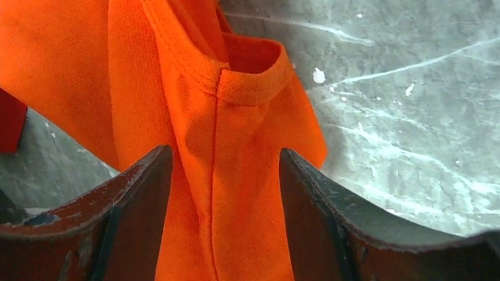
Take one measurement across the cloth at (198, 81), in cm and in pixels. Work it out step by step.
Physical span ≈ 12.8 cm
Edges: (70, 134), (283, 47)
Span in the image = √((283 - 70)² + (134 - 47)²) = 230 px
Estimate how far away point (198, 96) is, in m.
0.156
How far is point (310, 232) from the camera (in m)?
0.100
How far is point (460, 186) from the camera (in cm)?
18.5
